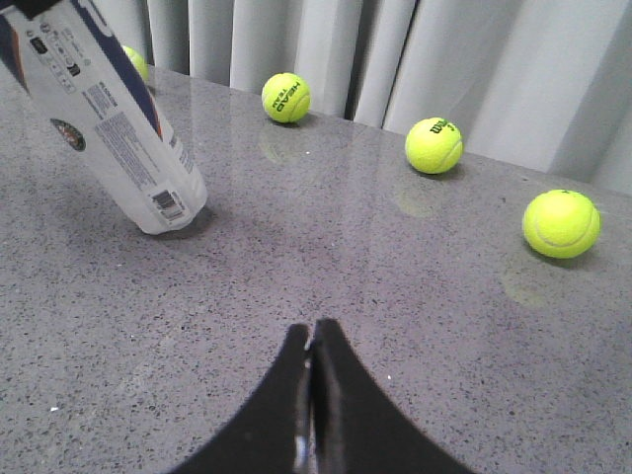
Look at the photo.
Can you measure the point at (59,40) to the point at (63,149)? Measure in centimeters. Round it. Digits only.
28
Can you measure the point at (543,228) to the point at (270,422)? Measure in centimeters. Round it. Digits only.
44
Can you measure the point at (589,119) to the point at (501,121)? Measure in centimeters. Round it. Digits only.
10
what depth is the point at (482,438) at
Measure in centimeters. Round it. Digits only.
31
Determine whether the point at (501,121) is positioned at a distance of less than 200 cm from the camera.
yes
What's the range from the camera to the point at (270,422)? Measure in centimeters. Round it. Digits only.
7
